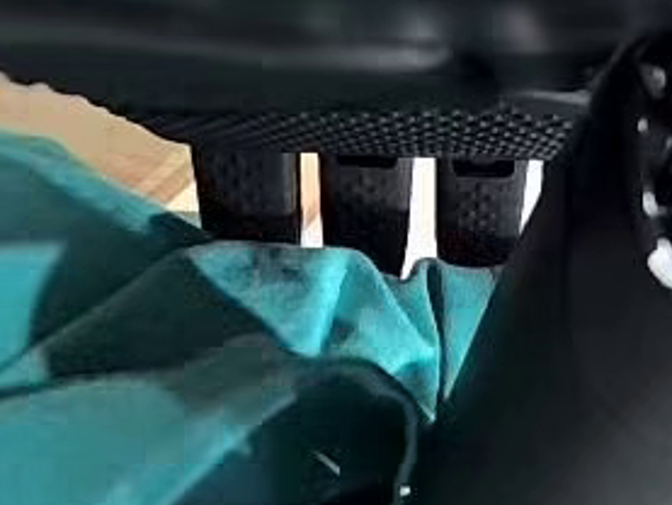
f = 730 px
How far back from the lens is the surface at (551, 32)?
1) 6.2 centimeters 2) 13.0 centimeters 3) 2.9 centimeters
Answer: 1)
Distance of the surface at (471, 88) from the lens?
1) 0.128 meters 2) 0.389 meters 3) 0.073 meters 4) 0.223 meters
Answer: 3)
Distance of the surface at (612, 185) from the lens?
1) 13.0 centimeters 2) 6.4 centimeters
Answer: 2)
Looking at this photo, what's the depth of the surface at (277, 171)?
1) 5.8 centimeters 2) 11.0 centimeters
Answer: 2)
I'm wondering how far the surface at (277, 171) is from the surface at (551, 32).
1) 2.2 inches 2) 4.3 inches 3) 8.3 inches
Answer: 1)
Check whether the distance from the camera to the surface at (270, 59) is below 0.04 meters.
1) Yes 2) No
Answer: 2)
